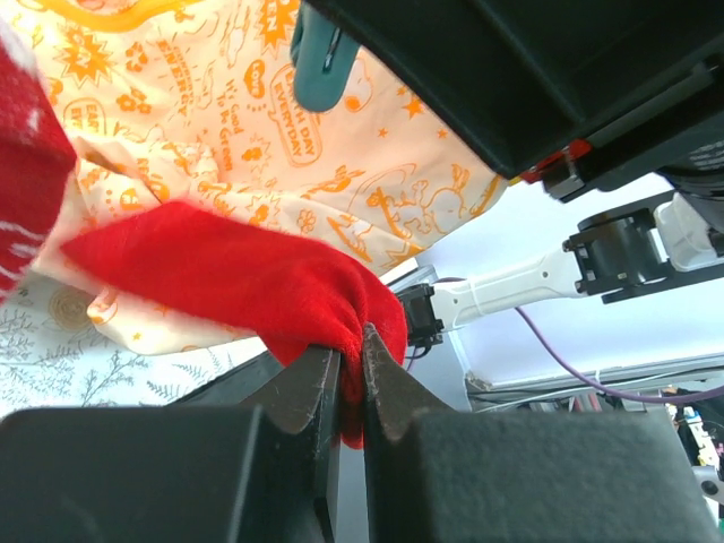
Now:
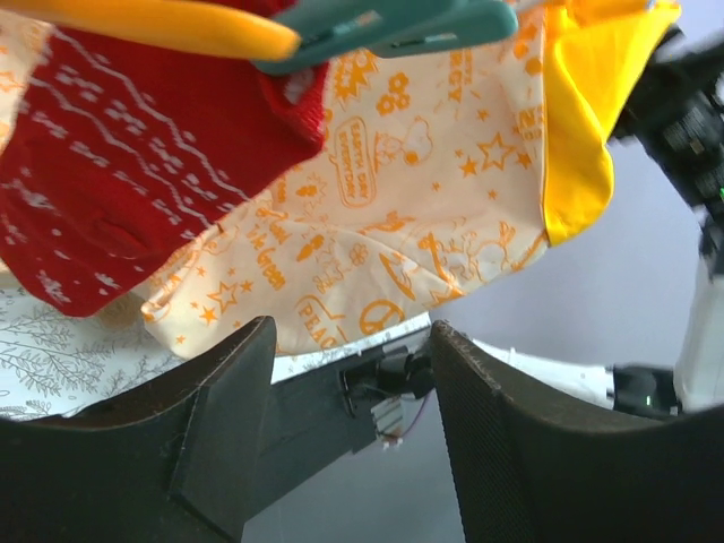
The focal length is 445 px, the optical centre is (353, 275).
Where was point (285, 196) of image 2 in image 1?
[231, 162]
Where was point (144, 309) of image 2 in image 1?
[90, 311]
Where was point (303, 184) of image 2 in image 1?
[247, 148]
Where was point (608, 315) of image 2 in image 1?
hidden
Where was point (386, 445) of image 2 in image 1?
hidden
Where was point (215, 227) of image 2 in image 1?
hidden
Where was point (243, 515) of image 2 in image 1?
on the gripper
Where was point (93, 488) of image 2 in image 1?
on the gripper
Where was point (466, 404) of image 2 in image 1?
on the gripper
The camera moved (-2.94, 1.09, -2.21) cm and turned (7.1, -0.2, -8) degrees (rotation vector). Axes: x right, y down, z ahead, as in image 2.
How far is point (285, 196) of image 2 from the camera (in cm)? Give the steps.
In image 1: (231, 162)
Lens distortion: small
Without the rotation = (231, 162) rotated by (-7.1, 0.2, 8) degrees = (248, 204)
Shift in x = 248 - 285 = -37 px
Pixels from centre = 248 - 353 = -105 px
Depth = (focal length × move right - pixels from centre × move ahead) / shift = (445 × (-2.94) - (-105) × (-2.21)) / (-37) = (-1308.3 - 232.05) / (-37) = -1540.35 / (-37) = 41.6 cm
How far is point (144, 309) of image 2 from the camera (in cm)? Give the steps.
In image 1: (90, 311)
Lens distortion: small
Without the rotation = (90, 311) rotated by (-7.1, 0.2, 8) degrees = (82, 329)
Shift in x = 82 - 144 = -62 px
Pixels from centre = 82 - 353 = -271 px
Depth = (focal length × move right - pixels from centre × move ahead) / shift = (445 × (-2.94) - (-271) × (-2.21)) / (-62) = (-1308.3 - 598.91) / (-62) = -1907.21 / (-62) = 30.8 cm
